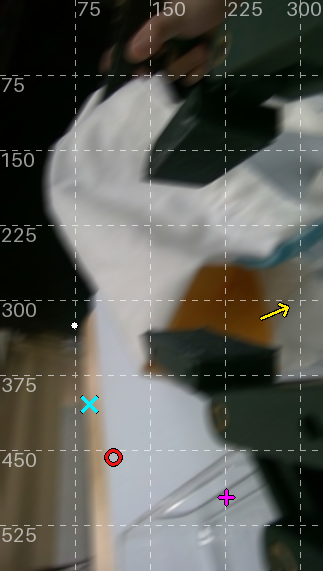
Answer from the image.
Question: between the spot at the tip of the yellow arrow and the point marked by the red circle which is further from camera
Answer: the point marked by the red circle

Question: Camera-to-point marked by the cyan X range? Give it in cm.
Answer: about 53.3cm

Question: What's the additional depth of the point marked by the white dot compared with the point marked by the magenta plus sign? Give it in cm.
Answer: about 135.2cm

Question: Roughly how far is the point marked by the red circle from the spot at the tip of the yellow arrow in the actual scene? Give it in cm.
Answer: about 30.6cm

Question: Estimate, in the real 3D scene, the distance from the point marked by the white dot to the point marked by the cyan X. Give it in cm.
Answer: about 110.9cm

